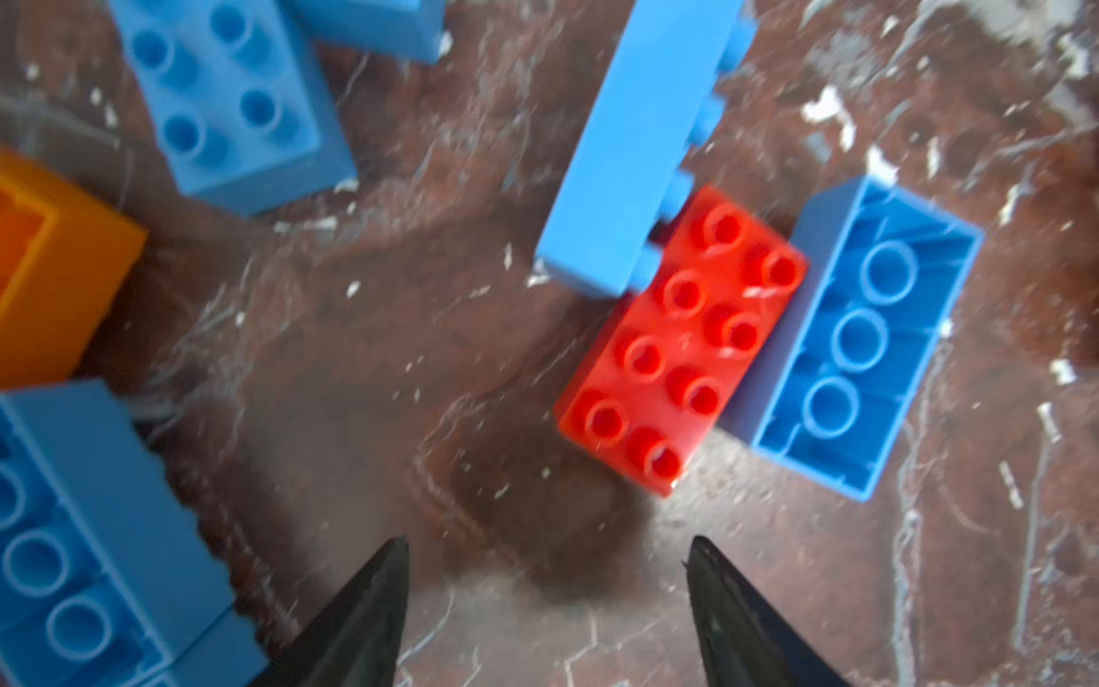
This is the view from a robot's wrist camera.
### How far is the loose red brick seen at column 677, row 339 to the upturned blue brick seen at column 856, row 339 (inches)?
It's about 1.8 inches.

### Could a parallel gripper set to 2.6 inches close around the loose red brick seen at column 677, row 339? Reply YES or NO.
YES

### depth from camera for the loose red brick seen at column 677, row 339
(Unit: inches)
Roughly 3.6 inches.

